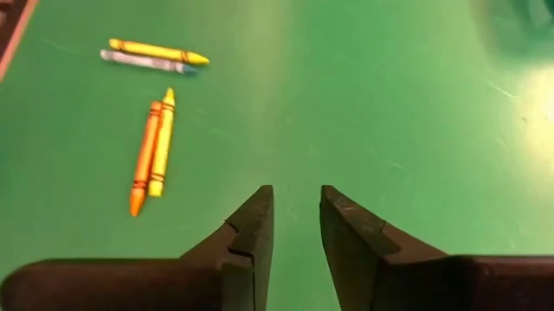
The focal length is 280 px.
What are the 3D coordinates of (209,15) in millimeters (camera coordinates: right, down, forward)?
(-65, -136, 278)

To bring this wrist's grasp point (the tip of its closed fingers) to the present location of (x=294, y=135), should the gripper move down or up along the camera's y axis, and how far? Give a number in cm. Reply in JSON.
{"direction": "up", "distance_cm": 3.3}

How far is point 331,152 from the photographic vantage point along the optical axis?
8.83 inches

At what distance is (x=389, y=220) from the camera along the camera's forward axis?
0.671ft

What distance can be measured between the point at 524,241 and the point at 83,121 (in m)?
0.352

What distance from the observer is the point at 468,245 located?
0.649 feet

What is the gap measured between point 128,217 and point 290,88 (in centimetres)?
16.4

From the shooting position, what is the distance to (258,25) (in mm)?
273

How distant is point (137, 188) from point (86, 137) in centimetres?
6.9

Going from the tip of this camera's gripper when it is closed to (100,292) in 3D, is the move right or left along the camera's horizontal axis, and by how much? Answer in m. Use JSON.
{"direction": "left", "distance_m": 0.032}

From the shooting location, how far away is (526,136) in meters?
0.229

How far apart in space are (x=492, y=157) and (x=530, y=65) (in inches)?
4.28

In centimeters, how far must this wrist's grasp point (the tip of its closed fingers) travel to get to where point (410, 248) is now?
5.1

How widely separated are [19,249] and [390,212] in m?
0.266

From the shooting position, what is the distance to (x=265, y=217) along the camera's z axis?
0.256ft

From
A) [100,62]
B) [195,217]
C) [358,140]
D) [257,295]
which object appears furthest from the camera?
[100,62]

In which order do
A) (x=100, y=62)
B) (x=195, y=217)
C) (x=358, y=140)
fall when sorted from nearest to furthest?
(x=195, y=217) → (x=358, y=140) → (x=100, y=62)

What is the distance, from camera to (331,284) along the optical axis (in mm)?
189

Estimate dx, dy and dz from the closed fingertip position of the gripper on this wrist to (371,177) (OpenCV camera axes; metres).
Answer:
(0.064, 0.000, 0.107)

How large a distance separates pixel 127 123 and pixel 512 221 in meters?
0.307

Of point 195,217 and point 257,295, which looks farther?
point 195,217

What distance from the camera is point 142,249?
0.197 meters

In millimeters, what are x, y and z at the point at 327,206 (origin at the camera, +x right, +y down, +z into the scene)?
(17, 17, 92)

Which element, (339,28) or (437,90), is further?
(339,28)

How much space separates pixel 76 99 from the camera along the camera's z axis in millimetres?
242

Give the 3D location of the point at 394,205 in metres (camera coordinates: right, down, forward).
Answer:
(0.088, 0.039, 0.209)
